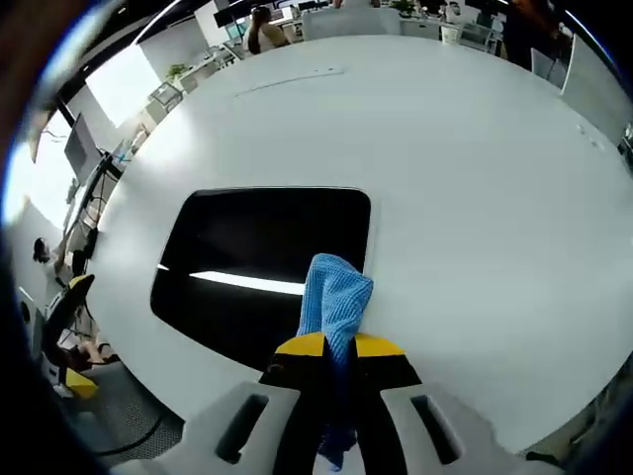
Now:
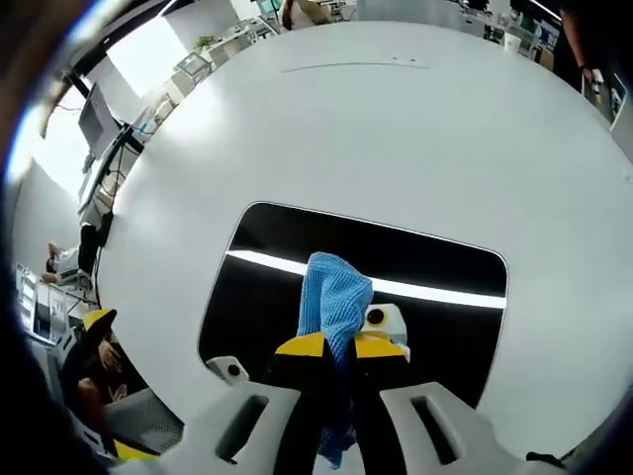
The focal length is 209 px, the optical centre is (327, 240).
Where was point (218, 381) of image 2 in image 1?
[160, 327]
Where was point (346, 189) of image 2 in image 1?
[248, 172]
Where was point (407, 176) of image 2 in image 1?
[292, 154]
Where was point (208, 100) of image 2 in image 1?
[177, 128]
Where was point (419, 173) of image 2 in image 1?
[302, 150]
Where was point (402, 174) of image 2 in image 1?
[288, 154]
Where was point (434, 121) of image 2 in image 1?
[328, 111]
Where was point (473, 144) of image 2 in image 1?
[358, 120]
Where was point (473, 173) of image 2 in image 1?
[351, 140]
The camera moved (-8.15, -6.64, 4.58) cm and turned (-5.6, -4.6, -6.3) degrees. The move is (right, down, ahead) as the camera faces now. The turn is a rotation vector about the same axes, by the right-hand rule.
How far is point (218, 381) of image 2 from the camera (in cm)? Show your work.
Match in image 1: (160, 327)
Lens distortion: too large to triangulate
Estimated depth ≈ 13.5 cm
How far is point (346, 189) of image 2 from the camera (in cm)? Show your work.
Match in image 1: (248, 172)
Lens distortion: too large to triangulate
Estimated depth ≈ 17.5 cm
